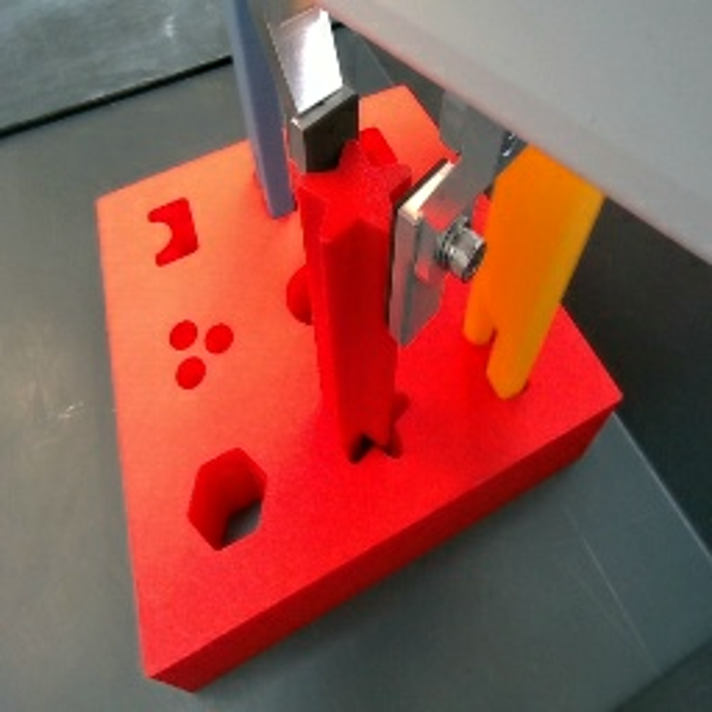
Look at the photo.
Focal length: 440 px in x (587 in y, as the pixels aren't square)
Input: What is the depth value of the point at x=643, y=479?
1) 510 mm 2) 242 mm
Output: 2) 242 mm
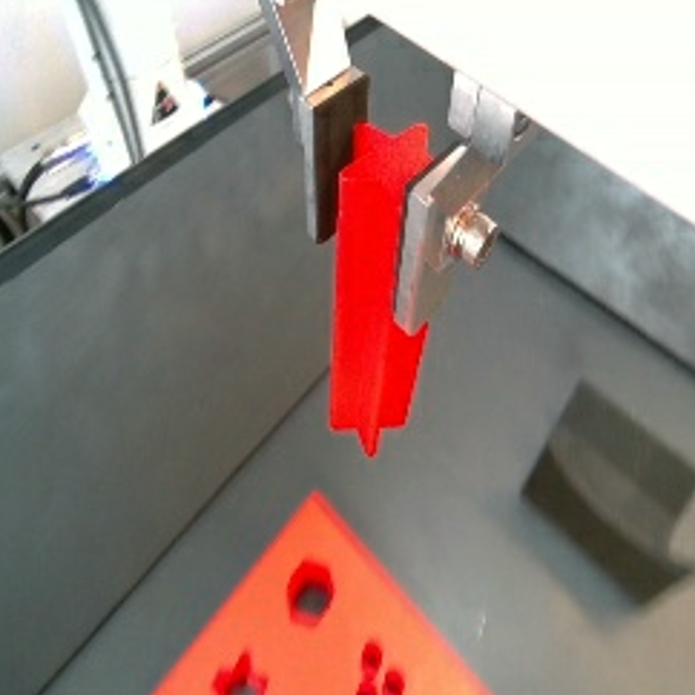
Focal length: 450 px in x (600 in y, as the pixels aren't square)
Input: What is the depth value of the point at x=288, y=314?
1) 290 mm 2) 462 mm 3) 736 mm
Output: 2) 462 mm
